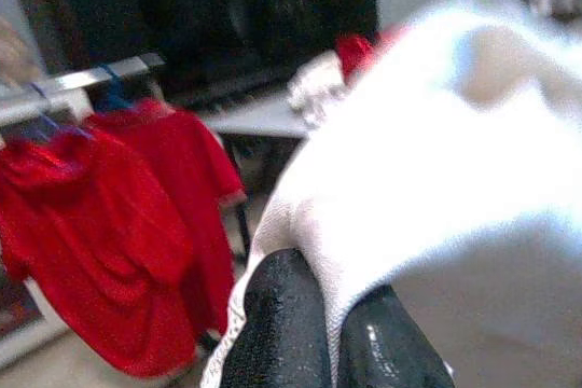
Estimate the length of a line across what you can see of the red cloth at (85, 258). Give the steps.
Real size ≈ 39.6 cm
Endpoints: (9, 273), (187, 239)
Apparent size = √((187 − 9)² + (273 − 239)²) = 181 px
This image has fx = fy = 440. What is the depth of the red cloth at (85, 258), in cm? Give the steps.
Distance = focal length × real size / apparent size = 440 × 39.6 / 181 = 96.3 cm
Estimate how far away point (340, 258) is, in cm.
7.3
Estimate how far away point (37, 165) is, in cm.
87.3
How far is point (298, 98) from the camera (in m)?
1.04
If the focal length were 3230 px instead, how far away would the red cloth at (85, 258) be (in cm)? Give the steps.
Distance = focal length × real size / apparent size = 3230 × 39.6 / 181 = 706.7 cm
